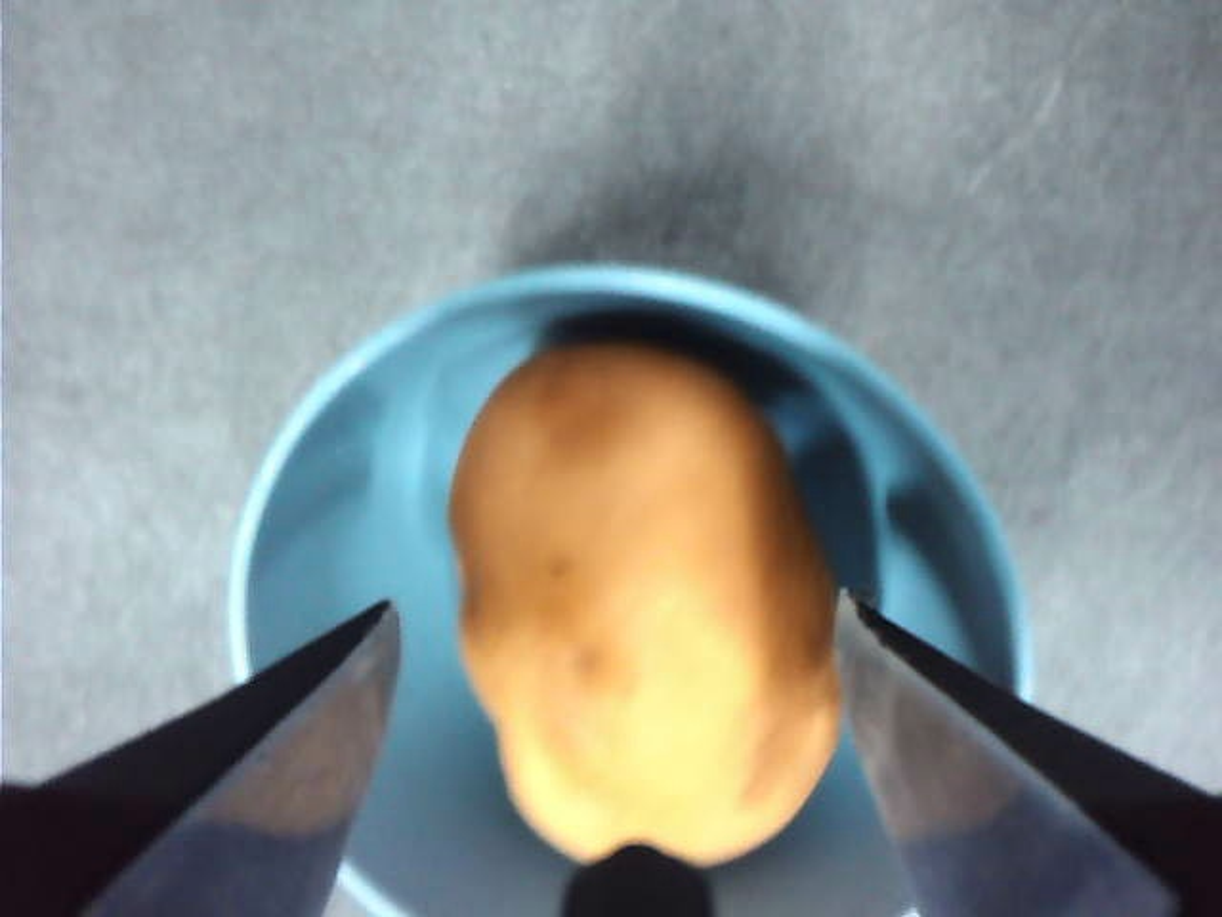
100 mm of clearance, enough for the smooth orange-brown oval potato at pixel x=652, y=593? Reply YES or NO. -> YES
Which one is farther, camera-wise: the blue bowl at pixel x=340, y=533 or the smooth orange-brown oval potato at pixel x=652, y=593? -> That would be the blue bowl.
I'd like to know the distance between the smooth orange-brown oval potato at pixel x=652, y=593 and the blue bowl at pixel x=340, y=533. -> Roughly 63 mm.
